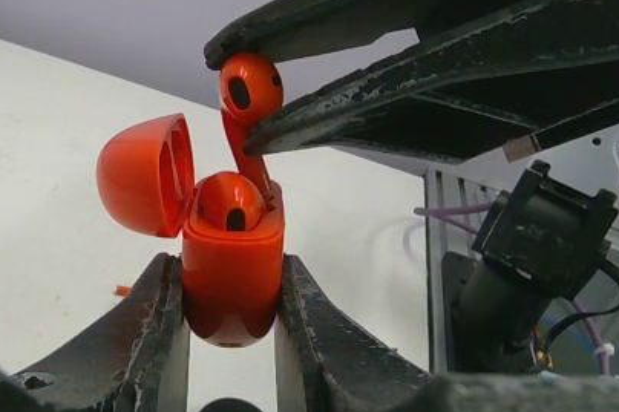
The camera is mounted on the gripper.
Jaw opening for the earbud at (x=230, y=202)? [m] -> 0.013 meters.
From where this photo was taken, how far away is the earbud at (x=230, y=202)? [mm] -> 116 millimeters.
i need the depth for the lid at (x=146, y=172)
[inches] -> 4.4 inches.
